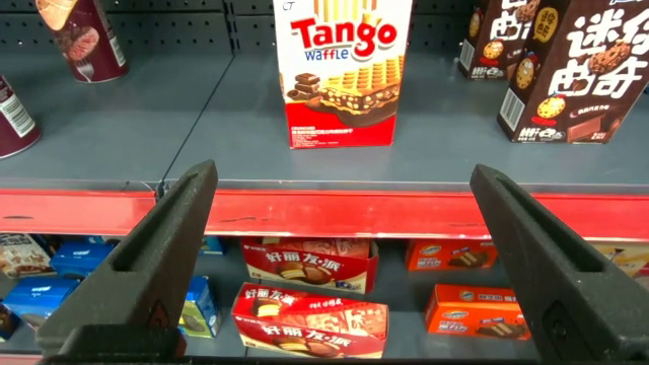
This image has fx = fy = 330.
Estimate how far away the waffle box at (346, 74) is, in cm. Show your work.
Real size ≈ 11.2 cm
Opposite edges: (279, 74), (403, 74)
Size in pixels = 403 - 279 = 124 px
Depth = focal length × real size / size in pixels = 330 × 11.2 / 124 = 29.8 cm
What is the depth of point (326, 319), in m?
0.515
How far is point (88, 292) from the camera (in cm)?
6.8
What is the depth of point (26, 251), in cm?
62.3
